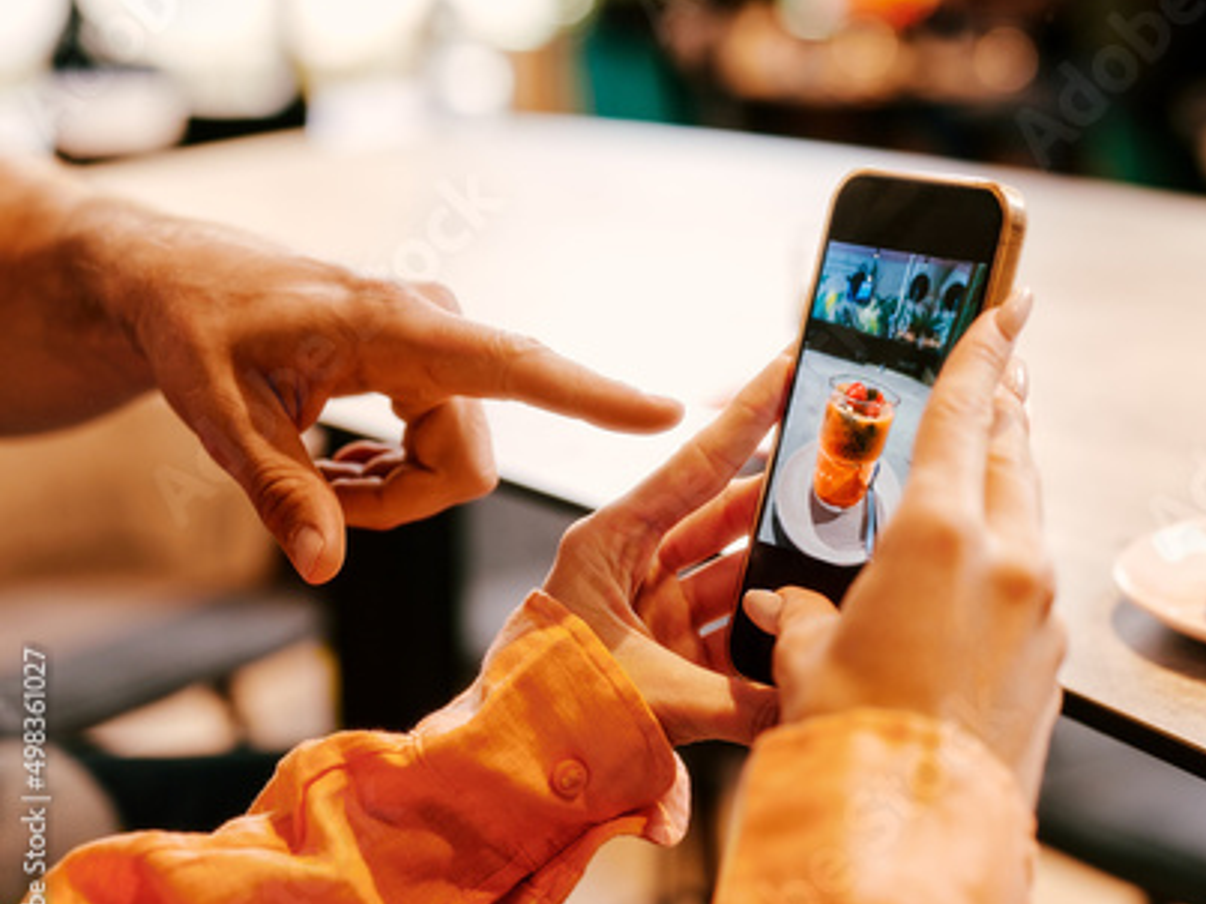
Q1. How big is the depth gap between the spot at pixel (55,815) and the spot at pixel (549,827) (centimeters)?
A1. 22.8 cm

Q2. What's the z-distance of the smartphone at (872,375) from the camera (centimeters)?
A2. 58.1 cm

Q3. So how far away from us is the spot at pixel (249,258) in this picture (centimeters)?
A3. 66.7 cm

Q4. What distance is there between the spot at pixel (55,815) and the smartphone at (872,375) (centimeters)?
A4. 39.2 cm

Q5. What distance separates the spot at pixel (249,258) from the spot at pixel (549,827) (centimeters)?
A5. 22.0 cm

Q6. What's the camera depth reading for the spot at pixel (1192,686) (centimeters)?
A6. 60.1 cm

